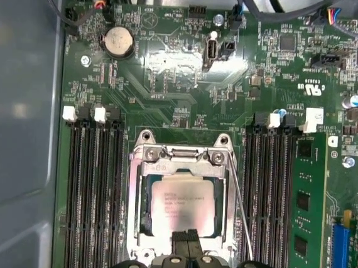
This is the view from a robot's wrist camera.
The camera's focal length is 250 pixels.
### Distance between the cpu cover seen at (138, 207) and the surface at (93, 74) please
10.0 centimeters

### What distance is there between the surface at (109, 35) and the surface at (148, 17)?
3.2 centimeters

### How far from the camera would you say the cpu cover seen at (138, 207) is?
17.3 centimeters

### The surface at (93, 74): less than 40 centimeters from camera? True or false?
true

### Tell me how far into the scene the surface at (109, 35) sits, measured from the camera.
17.5 centimeters

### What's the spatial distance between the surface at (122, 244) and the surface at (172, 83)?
12.1 centimeters

